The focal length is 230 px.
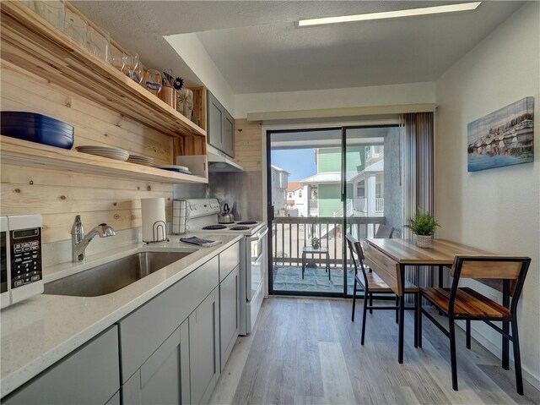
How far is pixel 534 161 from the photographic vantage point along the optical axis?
1.61m

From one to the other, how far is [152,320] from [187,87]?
1.92 metres

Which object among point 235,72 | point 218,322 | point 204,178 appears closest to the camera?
point 218,322

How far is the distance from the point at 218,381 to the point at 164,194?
150 cm

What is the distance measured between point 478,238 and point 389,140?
57.7 inches

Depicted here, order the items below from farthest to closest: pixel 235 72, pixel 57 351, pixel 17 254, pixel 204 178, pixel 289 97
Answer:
pixel 289 97 > pixel 235 72 > pixel 204 178 > pixel 17 254 > pixel 57 351

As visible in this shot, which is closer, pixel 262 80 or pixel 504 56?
pixel 504 56

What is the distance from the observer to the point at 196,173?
2.08 meters

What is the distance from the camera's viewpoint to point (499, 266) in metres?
1.54

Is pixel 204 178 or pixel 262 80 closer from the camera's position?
pixel 204 178

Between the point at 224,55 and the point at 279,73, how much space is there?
2.14 feet

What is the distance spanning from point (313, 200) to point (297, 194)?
0.25 m

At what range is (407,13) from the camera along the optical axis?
5.68 ft

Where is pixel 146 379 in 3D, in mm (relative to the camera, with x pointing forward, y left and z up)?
(847, 446, -636)

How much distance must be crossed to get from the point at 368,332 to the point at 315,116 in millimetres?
2389

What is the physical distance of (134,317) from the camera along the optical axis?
2.60 feet

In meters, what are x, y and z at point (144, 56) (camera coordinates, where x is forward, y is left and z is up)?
(1.66, 0.89, 1.03)

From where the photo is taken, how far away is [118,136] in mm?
1571

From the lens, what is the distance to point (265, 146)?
309 centimetres

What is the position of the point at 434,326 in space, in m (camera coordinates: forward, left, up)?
(2.39, -1.68, -1.26)

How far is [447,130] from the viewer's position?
2.58 meters

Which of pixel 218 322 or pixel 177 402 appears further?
pixel 218 322

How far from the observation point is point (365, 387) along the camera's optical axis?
1.62 meters
